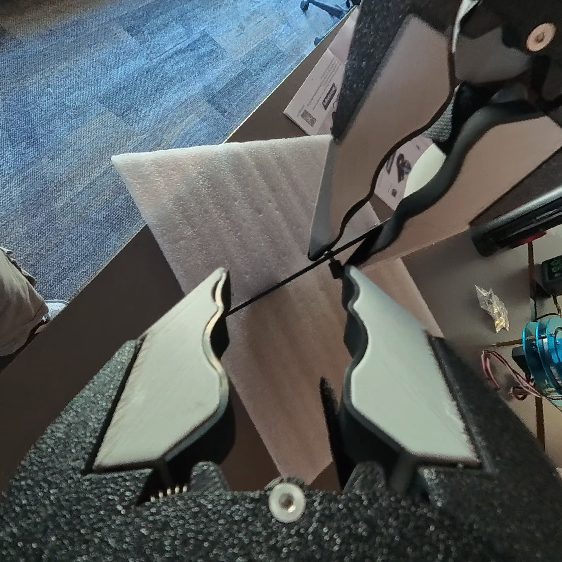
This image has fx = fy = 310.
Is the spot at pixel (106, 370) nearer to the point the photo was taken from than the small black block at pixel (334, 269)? Yep
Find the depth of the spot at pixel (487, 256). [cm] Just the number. 56
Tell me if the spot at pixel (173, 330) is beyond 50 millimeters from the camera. Yep
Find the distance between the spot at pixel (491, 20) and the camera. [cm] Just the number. 9
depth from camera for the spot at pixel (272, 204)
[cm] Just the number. 33
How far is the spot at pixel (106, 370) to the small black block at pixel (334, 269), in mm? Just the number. 123
